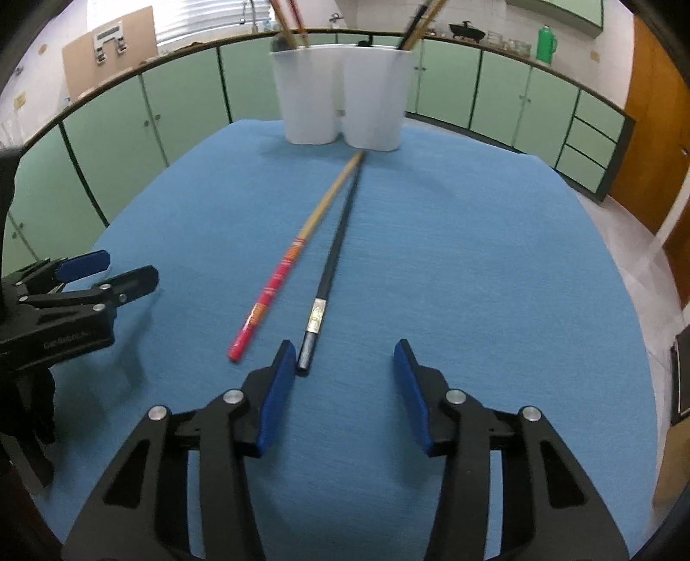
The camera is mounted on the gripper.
Question: Estimate depth: the white two-compartment holder seen at (374, 97). (in cm)
Answer: 22.1 cm

Question: Please determine how far apart the white two-compartment holder seen at (374, 97) and the red-and-bamboo chopstick seen at (285, 263) are. (in cm)
Answer: 19.8 cm

Question: Can you tell if the black chopstick seen at (332, 263) is closer to the camera than the point at (477, 414)? Yes or no?
Answer: no

Question: Estimate the distance between the camera and the point at (565, 307). (in cm)
Answer: 14.4 cm

